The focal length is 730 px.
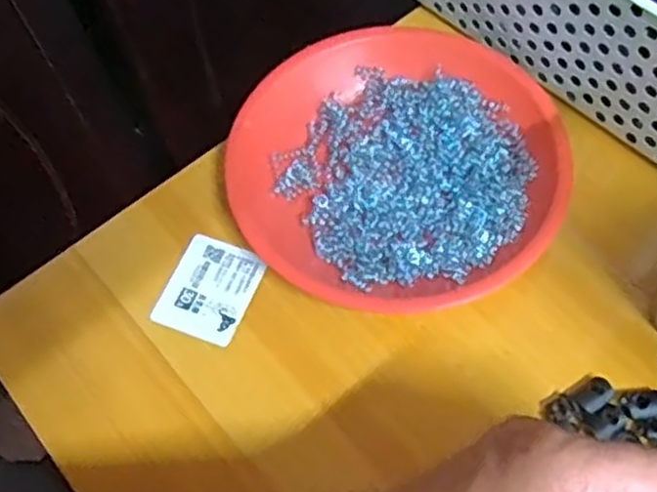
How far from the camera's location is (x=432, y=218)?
411 millimetres

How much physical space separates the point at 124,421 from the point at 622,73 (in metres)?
0.329

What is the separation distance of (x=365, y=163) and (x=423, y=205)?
1.82 inches

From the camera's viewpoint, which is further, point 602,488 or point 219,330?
point 219,330

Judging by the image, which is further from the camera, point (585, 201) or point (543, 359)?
point (585, 201)

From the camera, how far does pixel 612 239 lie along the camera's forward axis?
0.435 meters

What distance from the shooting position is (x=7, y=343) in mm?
406

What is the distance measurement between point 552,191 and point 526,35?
10.6 cm

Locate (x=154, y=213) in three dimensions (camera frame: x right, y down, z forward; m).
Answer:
(-0.106, -0.020, 0.447)

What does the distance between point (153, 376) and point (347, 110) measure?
0.201m

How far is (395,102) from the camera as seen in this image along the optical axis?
0.457 meters

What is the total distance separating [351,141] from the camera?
446 millimetres

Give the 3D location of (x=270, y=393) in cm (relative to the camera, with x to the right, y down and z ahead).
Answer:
(-3.1, 7.8, 38.2)

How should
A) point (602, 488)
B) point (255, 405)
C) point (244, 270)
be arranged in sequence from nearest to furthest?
point (602, 488) → point (255, 405) → point (244, 270)

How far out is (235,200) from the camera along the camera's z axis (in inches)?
16.39

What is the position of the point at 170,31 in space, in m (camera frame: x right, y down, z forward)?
(-0.137, -0.186, 0.634)

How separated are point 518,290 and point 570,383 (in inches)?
2.42

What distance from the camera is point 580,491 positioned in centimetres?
24.5

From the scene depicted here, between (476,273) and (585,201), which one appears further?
(585,201)

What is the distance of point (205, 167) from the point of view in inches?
18.08

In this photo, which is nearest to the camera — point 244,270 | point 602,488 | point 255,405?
point 602,488

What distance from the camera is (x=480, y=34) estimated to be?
478 millimetres

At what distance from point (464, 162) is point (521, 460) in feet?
0.704
